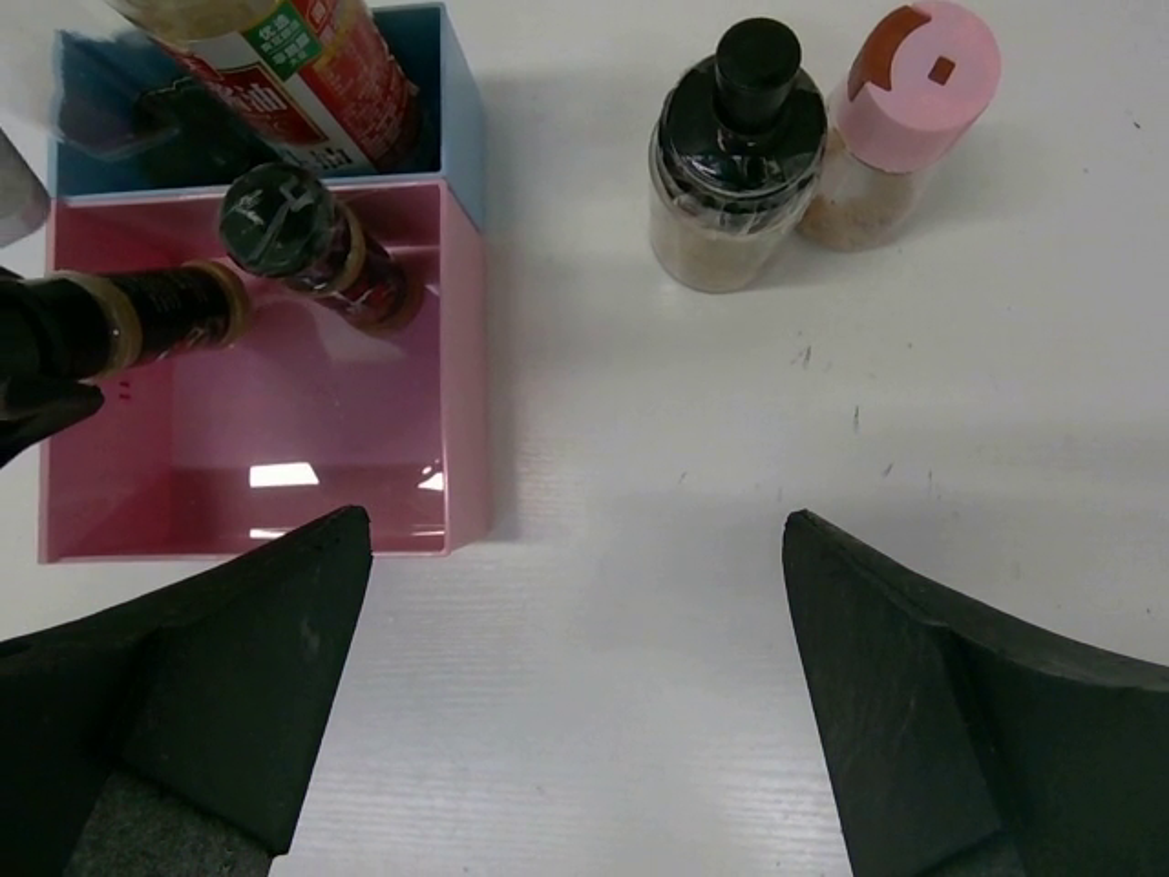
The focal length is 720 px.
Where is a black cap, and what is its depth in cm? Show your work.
Position in the image: (757, 55)
Edge pixels: (716, 76), (795, 76)
Span in pixels = 795 − 716 = 79 px
Physical span ≈ 2.3 cm
Distance = focal length × physical span / span in pixels = 720 × 2.3 / 79 = 21.0 cm
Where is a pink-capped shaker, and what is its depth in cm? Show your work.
Position in the image: (926, 72)
Edge pixels: (837, 92), (943, 157)
Span in pixels = √((943 − 837)² + (157 − 92)²) = 124 px
Physical span ≈ 4.5 cm
Distance = focal length × physical span / span in pixels = 720 × 4.5 / 124 = 26.1 cm
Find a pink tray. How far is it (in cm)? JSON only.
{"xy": [212, 452], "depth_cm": 35.3}
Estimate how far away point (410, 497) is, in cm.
34.5
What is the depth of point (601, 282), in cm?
35.0
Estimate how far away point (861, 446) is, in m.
0.337
